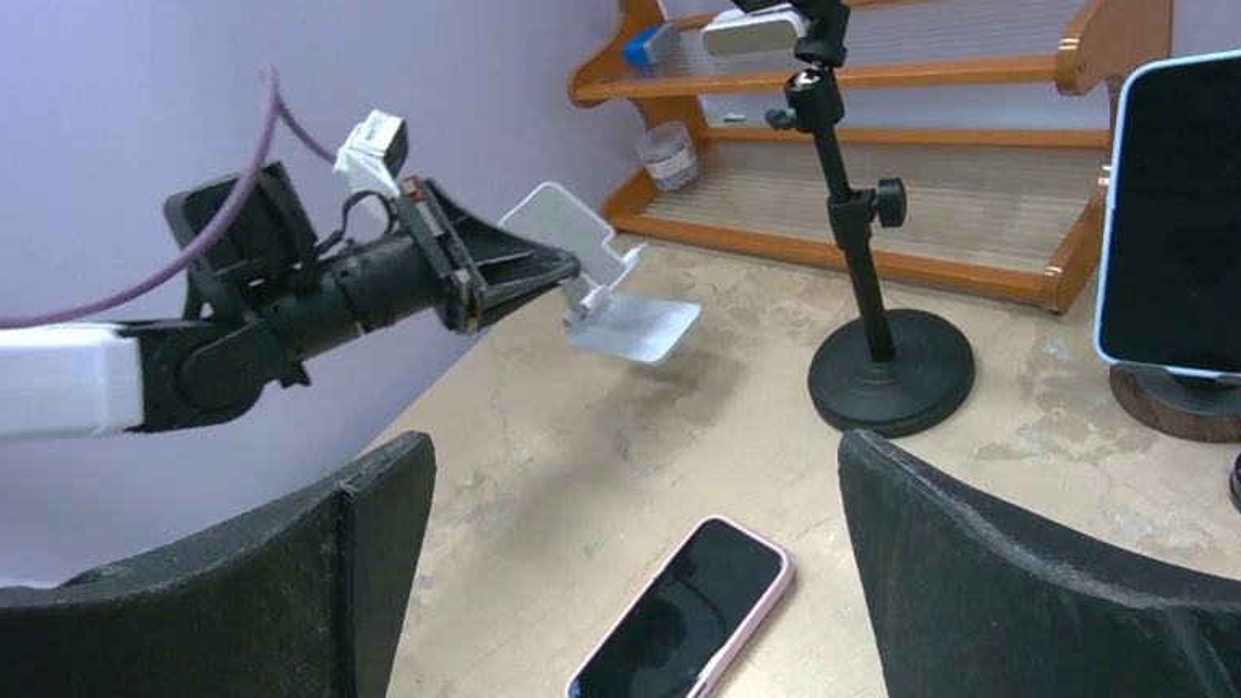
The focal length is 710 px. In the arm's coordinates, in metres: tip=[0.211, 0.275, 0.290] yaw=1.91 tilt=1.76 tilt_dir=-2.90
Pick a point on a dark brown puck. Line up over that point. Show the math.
Dark brown puck: at (1199, 402)
Going straight down, the gripper lands: below the image
Gap right in the image ≈ 0.213 m
Gap up in the image ≈ 0.175 m
Image right, in the arm's axes = (cos(yaw), sin(yaw)) = (cos(1.91), sin(1.91)) = (-0.333, 0.943)
Image up, in the arm's axes = (-sin(yaw), cos(yaw)) = (-0.943, -0.333)
Move = gap right * image right + gap up * image up = 0.213 * (-0.333, 0.943) + 0.175 * (-0.943, -0.333) = (-0.236, 0.143) m
Target = tip + move = (0.211, 0.275) + (-0.236, 0.143) = (-0.025, 0.418) m
Length of the move = sqrt((-0.236)^2 + 0.143^2) = 0.276 m
Lined up before moving (within 0.02 m)? 0.276 >= 0.02, so no
